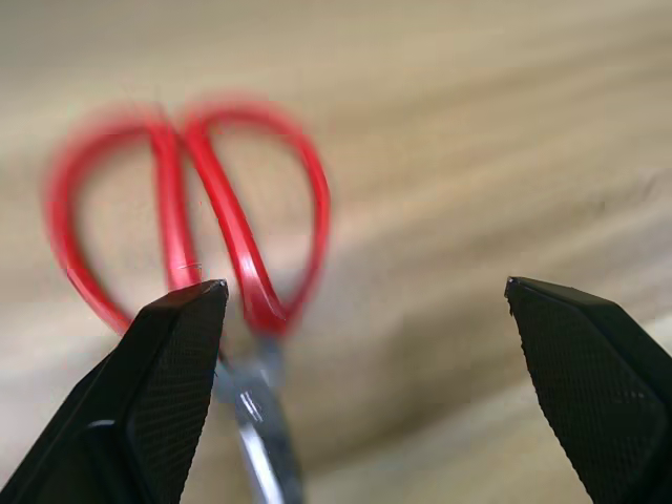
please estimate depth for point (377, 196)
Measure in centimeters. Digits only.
15.6

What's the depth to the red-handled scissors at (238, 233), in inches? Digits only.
5.6

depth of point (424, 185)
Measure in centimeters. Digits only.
16.1

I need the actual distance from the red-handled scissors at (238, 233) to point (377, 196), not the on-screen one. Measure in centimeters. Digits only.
5.3

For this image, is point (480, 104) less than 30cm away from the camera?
yep

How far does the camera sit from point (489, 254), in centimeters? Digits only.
16.1

